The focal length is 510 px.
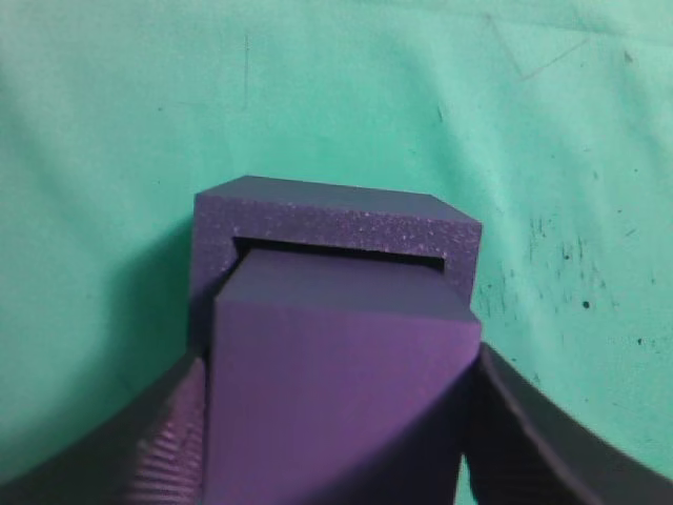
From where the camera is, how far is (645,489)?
66 millimetres

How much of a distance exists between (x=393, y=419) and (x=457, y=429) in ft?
0.045

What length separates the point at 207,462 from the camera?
0.106 meters

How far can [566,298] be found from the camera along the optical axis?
0.228 m

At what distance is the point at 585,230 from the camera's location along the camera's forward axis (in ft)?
0.729

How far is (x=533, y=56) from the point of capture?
0.211m

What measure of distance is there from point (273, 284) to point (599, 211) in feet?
0.540

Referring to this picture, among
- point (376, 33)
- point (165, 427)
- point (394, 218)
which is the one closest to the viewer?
point (165, 427)

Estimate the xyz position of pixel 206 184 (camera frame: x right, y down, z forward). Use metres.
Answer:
(-0.056, -0.021, 0.220)

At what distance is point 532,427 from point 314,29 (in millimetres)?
175

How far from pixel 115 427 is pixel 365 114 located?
162mm

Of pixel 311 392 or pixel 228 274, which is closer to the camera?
pixel 311 392

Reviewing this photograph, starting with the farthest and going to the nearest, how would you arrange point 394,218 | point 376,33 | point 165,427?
point 376,33 > point 394,218 > point 165,427

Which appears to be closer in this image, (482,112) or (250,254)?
(250,254)

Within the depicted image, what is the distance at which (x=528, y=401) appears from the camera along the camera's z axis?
9.1 cm

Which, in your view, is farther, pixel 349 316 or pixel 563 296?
pixel 563 296

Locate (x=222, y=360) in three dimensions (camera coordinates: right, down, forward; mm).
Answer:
(-23, 25, 104)

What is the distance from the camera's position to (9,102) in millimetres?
216

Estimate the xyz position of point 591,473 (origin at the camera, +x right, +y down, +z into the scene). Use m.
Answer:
(0.034, 0.032, 0.070)

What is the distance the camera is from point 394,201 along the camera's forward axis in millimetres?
175

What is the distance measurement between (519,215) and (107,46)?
18.5 centimetres

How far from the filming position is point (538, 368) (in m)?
0.233

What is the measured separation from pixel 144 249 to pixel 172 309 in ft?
0.096
